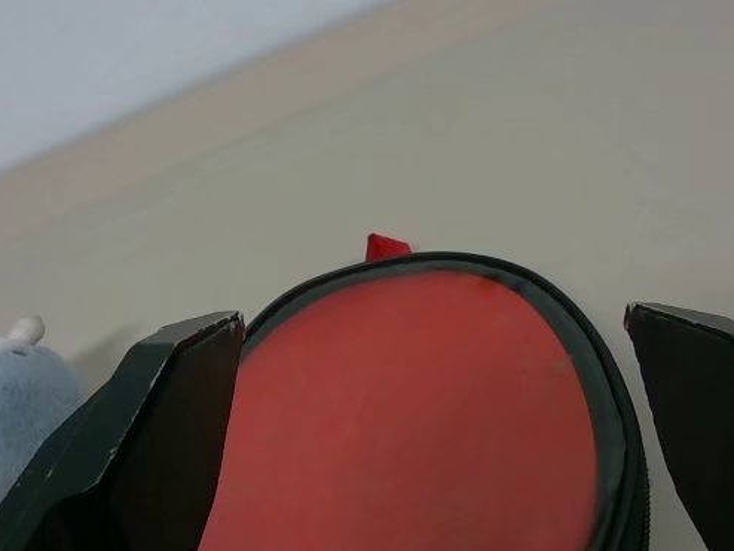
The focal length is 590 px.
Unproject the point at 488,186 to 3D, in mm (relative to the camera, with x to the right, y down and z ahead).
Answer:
(60, -44, 290)

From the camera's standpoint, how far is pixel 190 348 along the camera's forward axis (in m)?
0.079

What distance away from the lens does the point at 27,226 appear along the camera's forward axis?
0.465 m

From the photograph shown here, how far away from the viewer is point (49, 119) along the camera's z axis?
573 mm

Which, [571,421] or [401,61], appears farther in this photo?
[401,61]

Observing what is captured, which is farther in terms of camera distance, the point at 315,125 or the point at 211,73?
the point at 211,73

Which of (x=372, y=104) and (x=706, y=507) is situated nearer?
(x=706, y=507)

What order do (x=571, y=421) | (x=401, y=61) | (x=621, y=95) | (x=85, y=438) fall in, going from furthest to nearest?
(x=401, y=61), (x=621, y=95), (x=571, y=421), (x=85, y=438)

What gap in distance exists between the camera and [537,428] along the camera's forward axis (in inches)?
7.06

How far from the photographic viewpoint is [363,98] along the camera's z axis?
1.362ft

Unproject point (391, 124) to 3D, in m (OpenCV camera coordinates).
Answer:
(0.016, -0.097, 0.372)

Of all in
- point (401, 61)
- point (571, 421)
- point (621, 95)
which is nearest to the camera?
point (571, 421)

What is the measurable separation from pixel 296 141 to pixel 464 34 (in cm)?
15.3

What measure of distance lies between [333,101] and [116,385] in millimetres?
386

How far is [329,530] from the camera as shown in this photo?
0.180 metres

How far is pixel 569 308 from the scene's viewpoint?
0.674ft

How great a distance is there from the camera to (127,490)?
0.203 ft

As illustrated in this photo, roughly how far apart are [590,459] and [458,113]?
0.238 metres

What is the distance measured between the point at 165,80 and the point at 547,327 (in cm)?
50.1

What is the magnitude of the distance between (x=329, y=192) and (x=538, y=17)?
210 millimetres

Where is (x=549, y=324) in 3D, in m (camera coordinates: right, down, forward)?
(0.063, 0.017, 0.204)

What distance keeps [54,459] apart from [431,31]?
0.457m

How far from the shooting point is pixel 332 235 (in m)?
0.307
